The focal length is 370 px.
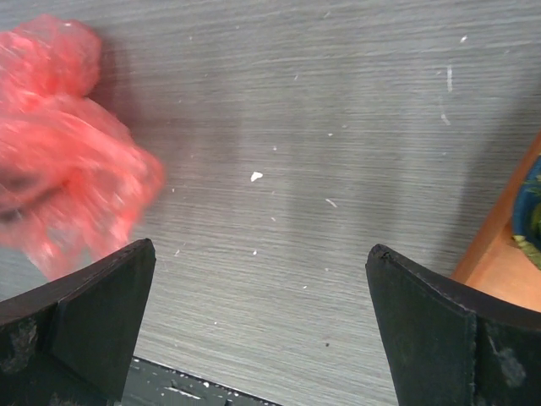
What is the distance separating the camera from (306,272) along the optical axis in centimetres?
29.0

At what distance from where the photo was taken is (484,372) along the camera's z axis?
0.233 feet

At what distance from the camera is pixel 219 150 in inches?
12.18

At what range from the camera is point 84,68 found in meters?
0.324

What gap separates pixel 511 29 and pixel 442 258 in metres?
0.150

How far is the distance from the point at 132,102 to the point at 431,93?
25.6cm

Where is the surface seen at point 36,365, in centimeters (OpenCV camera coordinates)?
(-4.8, 3.4, 7.4)

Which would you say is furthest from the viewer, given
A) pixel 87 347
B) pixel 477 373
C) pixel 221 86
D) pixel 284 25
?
pixel 221 86

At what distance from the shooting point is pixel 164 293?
1.131 feet

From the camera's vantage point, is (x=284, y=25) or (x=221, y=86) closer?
(x=284, y=25)

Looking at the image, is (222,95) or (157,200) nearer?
(222,95)

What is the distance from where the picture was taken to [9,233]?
240 mm

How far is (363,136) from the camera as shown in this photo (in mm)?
264

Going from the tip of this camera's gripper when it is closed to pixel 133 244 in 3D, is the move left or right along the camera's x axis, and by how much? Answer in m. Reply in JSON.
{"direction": "left", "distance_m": 0.048}

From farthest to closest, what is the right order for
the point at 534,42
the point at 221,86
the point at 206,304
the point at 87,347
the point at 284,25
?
1. the point at 206,304
2. the point at 221,86
3. the point at 284,25
4. the point at 534,42
5. the point at 87,347

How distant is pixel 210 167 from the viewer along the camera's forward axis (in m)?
0.314

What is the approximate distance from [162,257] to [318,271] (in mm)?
150

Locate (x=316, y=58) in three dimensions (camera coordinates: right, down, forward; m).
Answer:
(0.034, -0.107, 0.272)

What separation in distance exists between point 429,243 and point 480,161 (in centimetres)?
6.2

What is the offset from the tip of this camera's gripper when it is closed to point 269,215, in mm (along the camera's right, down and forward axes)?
(4, -10, 148)

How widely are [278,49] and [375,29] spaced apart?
0.072 metres

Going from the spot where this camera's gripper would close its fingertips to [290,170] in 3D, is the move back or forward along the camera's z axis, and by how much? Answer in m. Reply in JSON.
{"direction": "forward", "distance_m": 0.138}

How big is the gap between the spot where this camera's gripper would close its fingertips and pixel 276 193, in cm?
14.7

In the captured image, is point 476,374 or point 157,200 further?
point 157,200

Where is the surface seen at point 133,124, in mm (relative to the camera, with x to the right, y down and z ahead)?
(-129, -73, 342)

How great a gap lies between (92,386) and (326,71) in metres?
0.243

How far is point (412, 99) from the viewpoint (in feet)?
0.820
